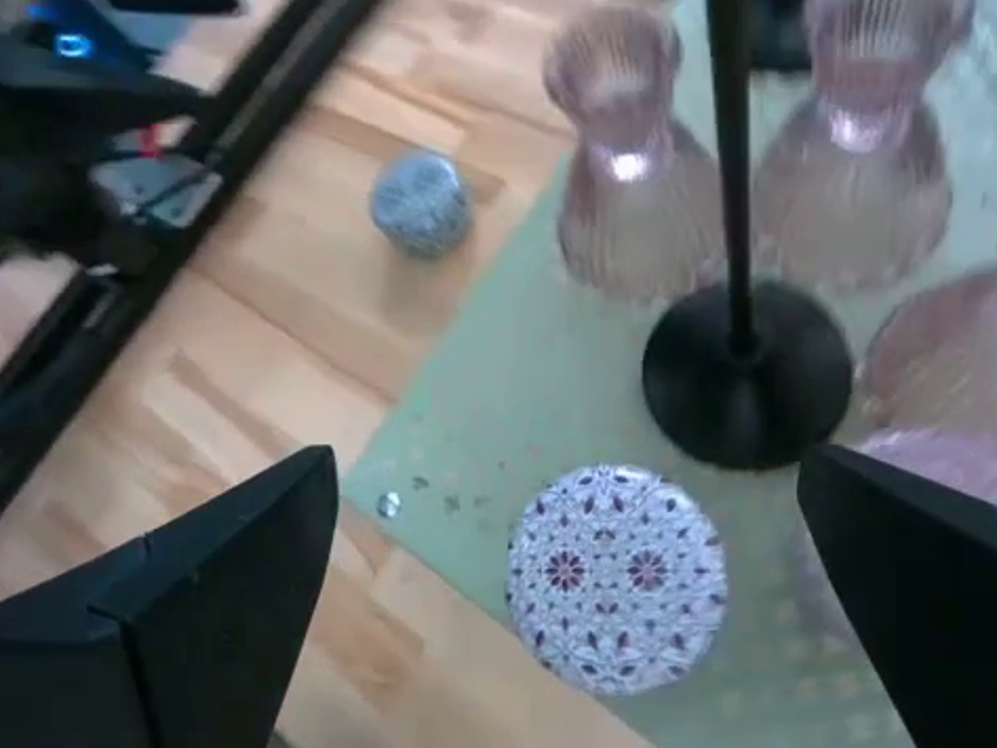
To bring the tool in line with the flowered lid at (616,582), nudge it right.
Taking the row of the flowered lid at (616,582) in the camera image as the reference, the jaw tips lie above it.
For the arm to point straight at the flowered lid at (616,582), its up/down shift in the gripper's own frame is 2.5 inches down.
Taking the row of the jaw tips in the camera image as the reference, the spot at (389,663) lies below it.
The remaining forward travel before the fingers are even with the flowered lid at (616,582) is 2.3 inches.
